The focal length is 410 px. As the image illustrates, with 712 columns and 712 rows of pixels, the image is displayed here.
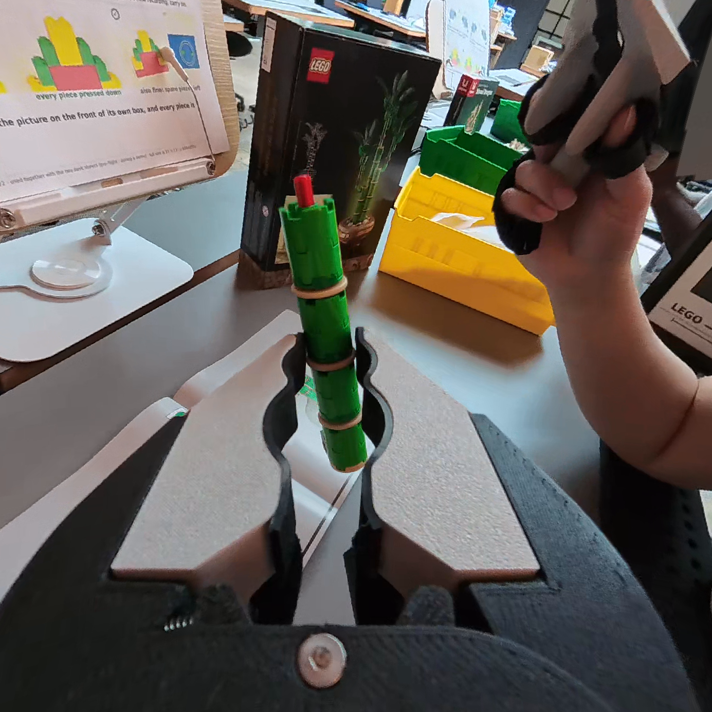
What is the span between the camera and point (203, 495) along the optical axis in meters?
0.073

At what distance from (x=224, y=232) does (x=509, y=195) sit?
41.9 cm

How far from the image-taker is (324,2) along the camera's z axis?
3802mm

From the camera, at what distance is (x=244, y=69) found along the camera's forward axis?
12.154 ft

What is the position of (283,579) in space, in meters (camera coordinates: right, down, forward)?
(-0.050, 0.153, 0.274)

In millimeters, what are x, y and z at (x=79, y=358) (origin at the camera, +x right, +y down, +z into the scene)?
(-249, 3, 360)

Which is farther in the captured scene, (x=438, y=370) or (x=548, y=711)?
(x=438, y=370)

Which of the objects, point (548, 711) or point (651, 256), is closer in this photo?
point (548, 711)

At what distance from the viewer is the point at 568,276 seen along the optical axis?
334 millimetres

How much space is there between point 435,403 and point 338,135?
1.380 ft

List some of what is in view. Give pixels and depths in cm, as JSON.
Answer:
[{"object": "white stand", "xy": [54, 294], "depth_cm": 39.5}, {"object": "yellow bin", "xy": [455, 262], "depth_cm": 59.6}, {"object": "printed instruction sheet", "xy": [28, 38], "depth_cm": 26.2}, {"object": "part-built bamboo stalk", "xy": [324, 332], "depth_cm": 13.3}, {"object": "red peg", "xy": [303, 190], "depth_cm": 11.4}, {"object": "tabletop", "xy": [118, 412], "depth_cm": 33.3}]

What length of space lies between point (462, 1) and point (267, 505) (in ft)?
5.383

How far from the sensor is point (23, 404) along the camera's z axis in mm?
313

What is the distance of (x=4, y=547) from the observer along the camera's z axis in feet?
0.796

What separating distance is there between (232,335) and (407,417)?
379 millimetres

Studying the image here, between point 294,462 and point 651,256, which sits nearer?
point 294,462

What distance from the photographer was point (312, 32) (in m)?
0.359

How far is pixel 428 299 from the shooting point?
24.44 inches
